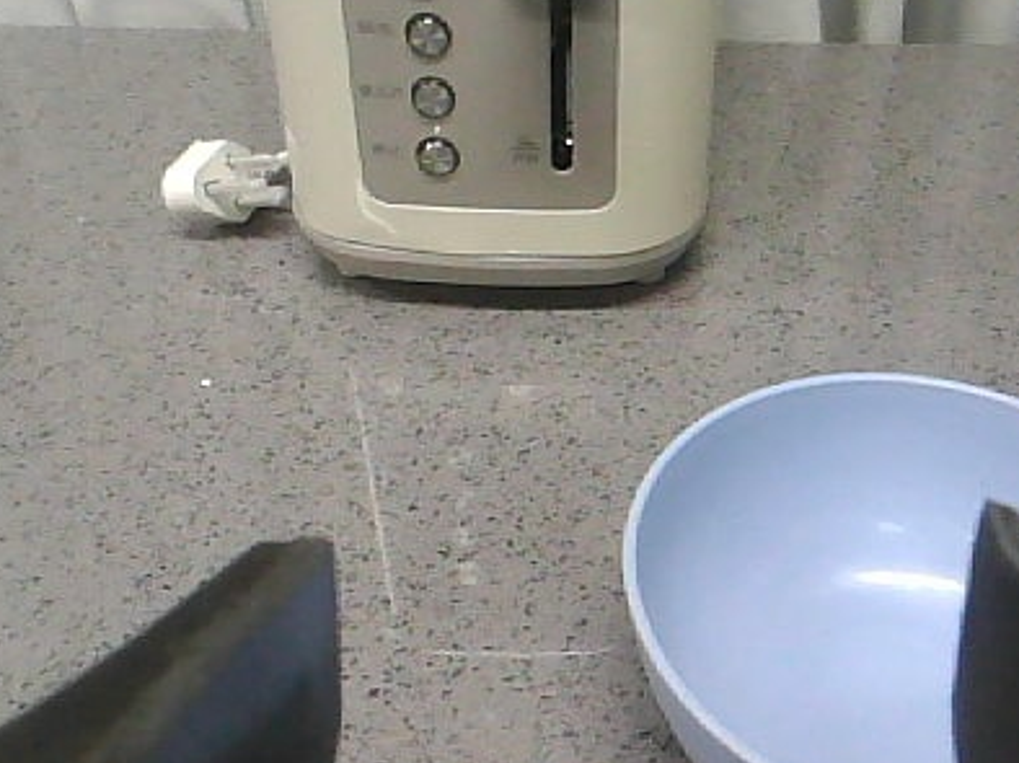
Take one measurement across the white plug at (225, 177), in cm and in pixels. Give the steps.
Real size ≈ 3.0 cm
Edge pixels: (225, 140), (225, 221)
Apparent size = 221 - 140 = 81 px
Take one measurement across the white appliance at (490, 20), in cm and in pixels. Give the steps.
Real size ≈ 13.9 cm
Edge pixels: (270, 20), (715, 20)
Apparent size = 715 - 270 = 445 px
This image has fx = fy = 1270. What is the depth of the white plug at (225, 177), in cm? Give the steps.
Depth = focal length × real size / apparent size = 1270 × 3.0 / 81 = 47.0 cm
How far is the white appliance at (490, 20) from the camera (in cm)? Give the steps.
Depth = focal length × real size / apparent size = 1270 × 13.9 / 445 = 39.7 cm
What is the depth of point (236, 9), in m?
0.647
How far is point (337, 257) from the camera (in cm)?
44.1
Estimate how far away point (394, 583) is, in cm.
34.4
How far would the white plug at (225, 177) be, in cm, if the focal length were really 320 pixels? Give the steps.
Depth = focal length × real size / apparent size = 320 × 3.0 / 81 = 11.9 cm
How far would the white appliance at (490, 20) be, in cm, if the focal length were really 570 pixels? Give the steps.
Depth = focal length × real size / apparent size = 570 × 13.9 / 445 = 17.8 cm
